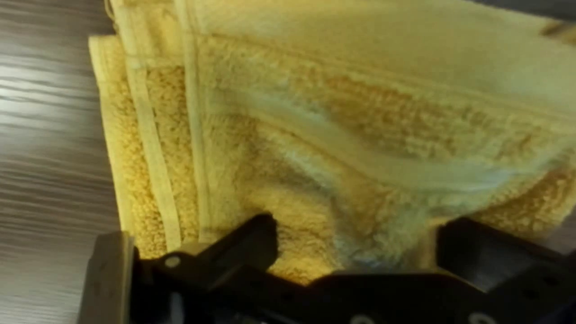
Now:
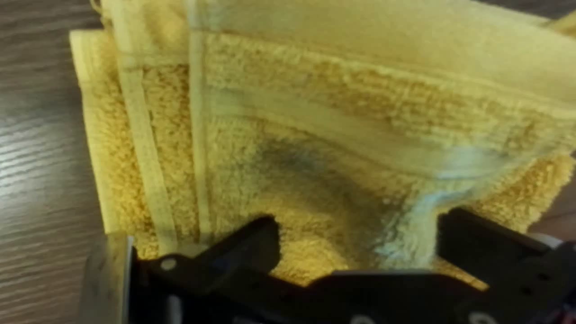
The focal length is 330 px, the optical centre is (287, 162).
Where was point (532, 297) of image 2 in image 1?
on the gripper
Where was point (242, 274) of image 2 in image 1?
on the gripper
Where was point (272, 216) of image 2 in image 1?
moved
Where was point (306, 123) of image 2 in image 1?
moved
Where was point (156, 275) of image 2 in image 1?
on the gripper
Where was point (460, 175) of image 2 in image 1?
moved
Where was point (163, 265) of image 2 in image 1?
on the gripper
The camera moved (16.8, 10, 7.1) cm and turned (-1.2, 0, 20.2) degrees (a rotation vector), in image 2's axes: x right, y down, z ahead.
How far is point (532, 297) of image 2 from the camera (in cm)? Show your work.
Match in image 1: it moves with the camera, so can't triangulate
Depth ~ 7.5 cm
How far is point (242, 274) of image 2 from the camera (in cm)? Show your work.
Match in image 1: it moves with the camera, so can't triangulate
Depth ~ 8.9 cm
